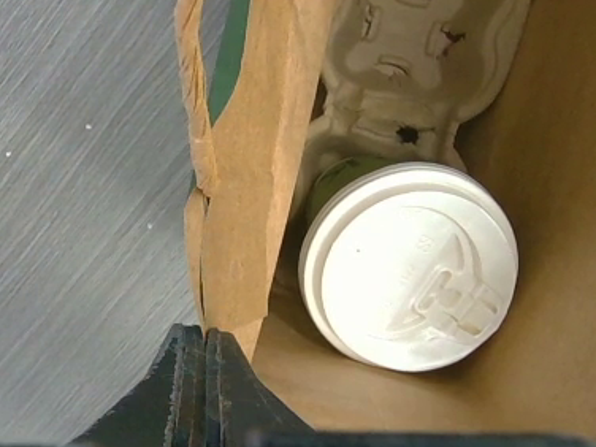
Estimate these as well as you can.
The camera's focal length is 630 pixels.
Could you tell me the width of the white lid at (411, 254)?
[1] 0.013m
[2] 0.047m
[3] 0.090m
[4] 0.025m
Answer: [3] 0.090m
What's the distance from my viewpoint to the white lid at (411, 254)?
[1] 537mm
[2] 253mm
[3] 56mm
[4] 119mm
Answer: [2] 253mm
